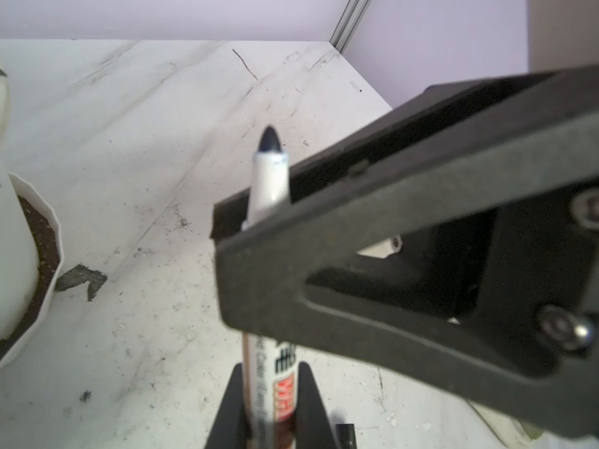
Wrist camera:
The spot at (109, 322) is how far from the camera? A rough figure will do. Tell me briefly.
It's roughly 7 in from the lens.
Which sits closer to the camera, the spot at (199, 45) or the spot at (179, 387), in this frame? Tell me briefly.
The spot at (179, 387) sits closer.
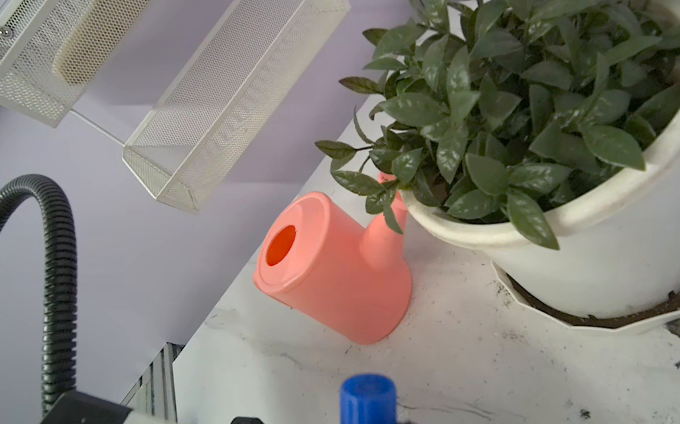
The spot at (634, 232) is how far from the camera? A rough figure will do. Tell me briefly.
It's roughly 7 in from the lens.
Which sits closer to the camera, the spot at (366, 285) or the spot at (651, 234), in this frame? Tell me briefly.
The spot at (651, 234) sits closer.
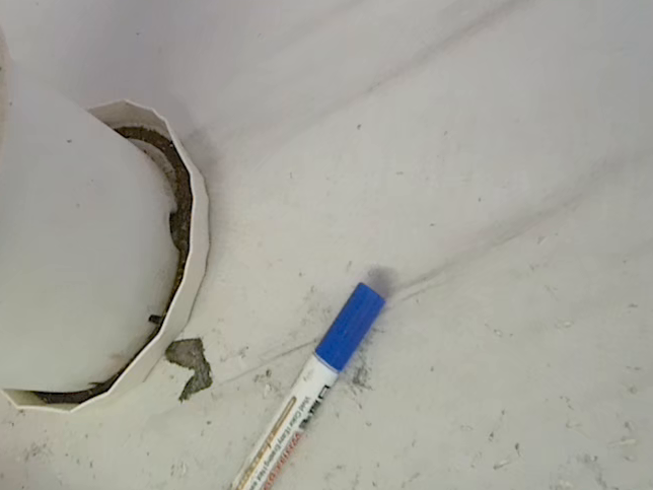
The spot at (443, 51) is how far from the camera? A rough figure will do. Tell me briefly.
It's roughly 13 in from the lens.
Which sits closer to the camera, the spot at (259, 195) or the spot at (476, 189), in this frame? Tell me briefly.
The spot at (476, 189) sits closer.
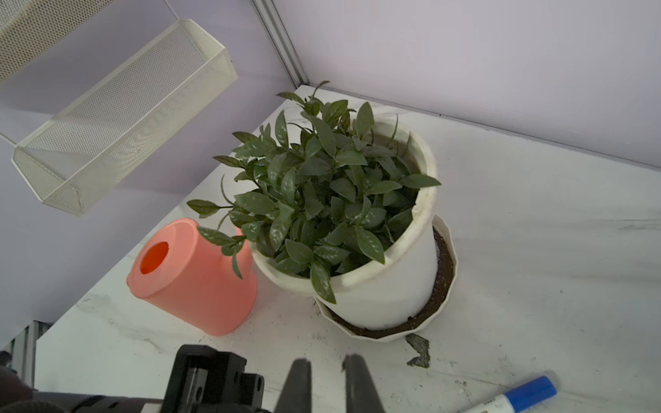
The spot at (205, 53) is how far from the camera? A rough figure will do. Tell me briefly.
It's roughly 21 in from the lens.
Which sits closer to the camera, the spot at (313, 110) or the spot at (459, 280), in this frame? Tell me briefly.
The spot at (313, 110) sits closer.
